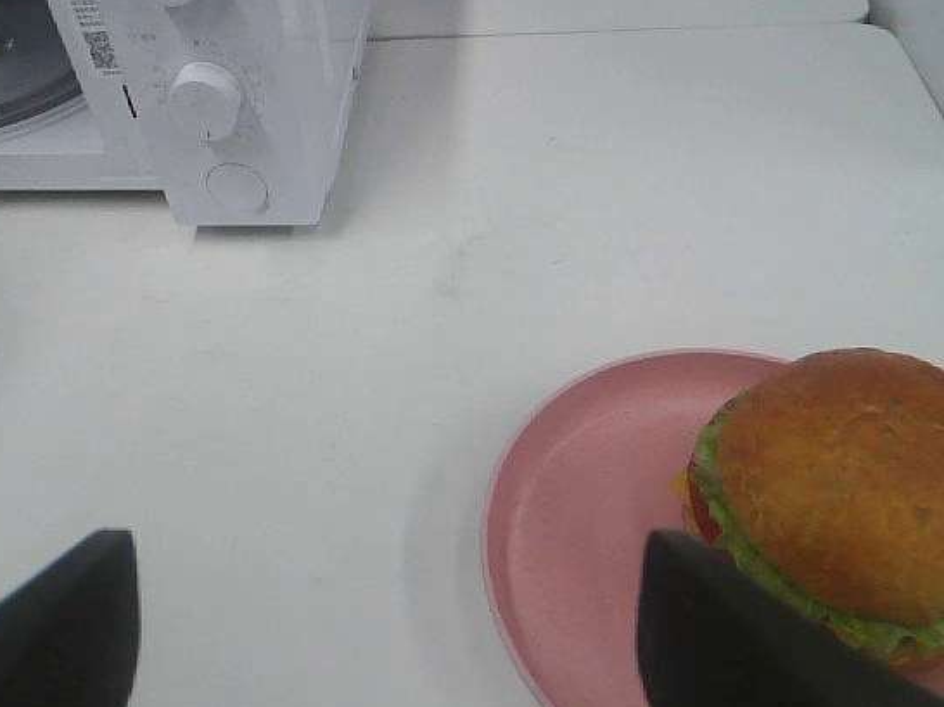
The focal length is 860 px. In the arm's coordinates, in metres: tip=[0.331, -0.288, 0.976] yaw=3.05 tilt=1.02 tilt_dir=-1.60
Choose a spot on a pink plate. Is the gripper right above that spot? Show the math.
Pink plate: at (580, 519)
Where the gripper would land: below the picture
Gap right in the picture ≈ 0.069 m
Gap up in the picture ≈ 0.130 m
Picture right, in the arm's axes = (cos(yaw), sin(yaw)) = (cos(3.05), sin(3.05)) = (-0.996, 0.091)
Picture up, in the arm's axes = (-sin(yaw), cos(yaw)) = (-0.091, -0.996)
Move = gap right * picture right + gap up * picture up = 0.069 * (-0.996, 0.091) + 0.130 * (-0.091, -0.996) = (-0.081, -0.123) m
Goal = tip + move = (0.331, -0.288) + (-0.081, -0.123) = (0.250, -0.411) m
Length of the move = sqrt((-0.081)^2 + (-0.123)^2) = 0.147 m
Lined up (within 0.02 m)? 0.147 >= 0.02, so no
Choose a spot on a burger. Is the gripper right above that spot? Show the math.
Burger: at (841, 493)
Where the gripper would land: below the picture
Gap right in the picture ≈ 0.131 m
Gap up in the picture ≈ 0.081 m
Picture right, in the arm's axes = (cos(yaw), sin(yaw)) = (cos(3.05), sin(3.05)) = (-0.996, 0.091)
Picture up, in the arm's axes = (-sin(yaw), cos(yaw)) = (-0.091, -0.996)
Move = gap right * picture right + gap up * picture up = 0.131 * (-0.996, 0.091) + 0.081 * (-0.091, -0.996) = (-0.138, -0.069) m
Goal = tip + move = (0.331, -0.288) + (-0.138, -0.069) = (0.193, -0.357) m
Length of the move = sqrt((-0.138)^2 + (-0.069)^2) = 0.154 m
Lined up (within 0.02 m)? 0.154 >= 0.02, so no
